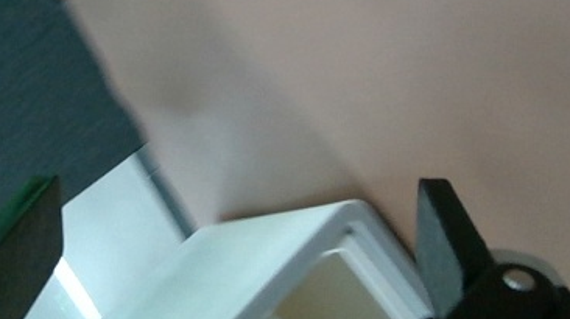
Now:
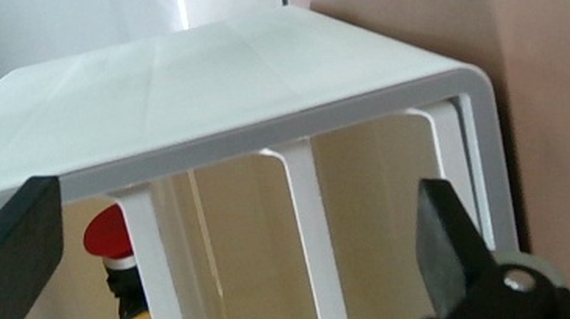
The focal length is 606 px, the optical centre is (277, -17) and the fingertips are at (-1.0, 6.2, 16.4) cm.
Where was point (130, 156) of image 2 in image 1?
out of view
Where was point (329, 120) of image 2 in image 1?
[278, 291]
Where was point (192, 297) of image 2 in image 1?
out of view
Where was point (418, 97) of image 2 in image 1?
[325, 241]
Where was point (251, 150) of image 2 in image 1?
out of view
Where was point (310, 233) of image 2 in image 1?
out of view
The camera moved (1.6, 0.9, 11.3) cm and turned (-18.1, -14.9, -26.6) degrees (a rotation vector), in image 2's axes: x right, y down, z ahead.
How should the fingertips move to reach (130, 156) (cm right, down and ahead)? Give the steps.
Same point in image 1: out of view, so can't triangulate
Estimated depth ≈ 22.8 cm
Right of the camera = (x - centre x) * depth / focal length = (130 - 277) * 22.8 / 606 = -5.5 cm
Down from the camera = (y - centre y) * depth / focal length = (156 - (-17)) * 22.8 / 606 = 6.5 cm
Offset = (right, down, depth) - fingertips = (-5.5, 6.5, 22.8) - (-1.0, 6.2, 16.4) = (-4.5, 0.3, 6.4) cm
Would the fingertips close on that exact spot? no
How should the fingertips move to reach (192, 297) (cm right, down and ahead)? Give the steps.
Same point in image 1: out of view, so can't triangulate
Estimated depth ≈ 27.0 cm
Right of the camera ≈ -3.8 cm
Down from the camera ≈ 14.2 cm
Offset = (right, down, depth) - fingertips = (-3.8, 14.2, 27.0) - (-1.0, 6.2, 16.4) = (-2.8, 8.0, 10.6) cm
Would the fingertips close on that exact spot? no
